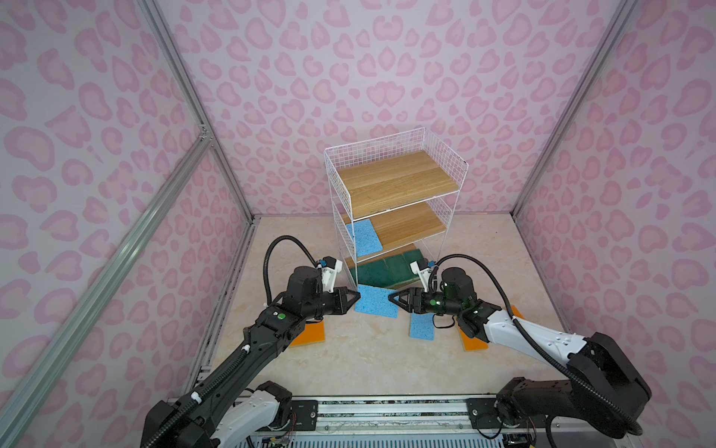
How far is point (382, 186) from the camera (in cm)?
72.2
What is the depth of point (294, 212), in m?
1.26
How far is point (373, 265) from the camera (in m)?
1.03
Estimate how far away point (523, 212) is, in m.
1.23
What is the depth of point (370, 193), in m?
0.70
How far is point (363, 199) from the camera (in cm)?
69.1
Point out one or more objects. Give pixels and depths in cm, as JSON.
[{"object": "blue sponge", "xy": [367, 240], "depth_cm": 80.4}, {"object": "aluminium base rail", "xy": [449, 414], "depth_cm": 76.3}]
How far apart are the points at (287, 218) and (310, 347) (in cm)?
58.2
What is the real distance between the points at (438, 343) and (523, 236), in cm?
66.1
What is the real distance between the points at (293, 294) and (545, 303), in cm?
86.6
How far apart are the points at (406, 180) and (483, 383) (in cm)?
62.0
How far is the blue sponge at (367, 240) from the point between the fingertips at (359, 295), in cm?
15.6
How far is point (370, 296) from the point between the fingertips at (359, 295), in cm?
3.1
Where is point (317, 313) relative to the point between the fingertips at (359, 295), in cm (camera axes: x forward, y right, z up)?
-11.8, -9.4, -1.9
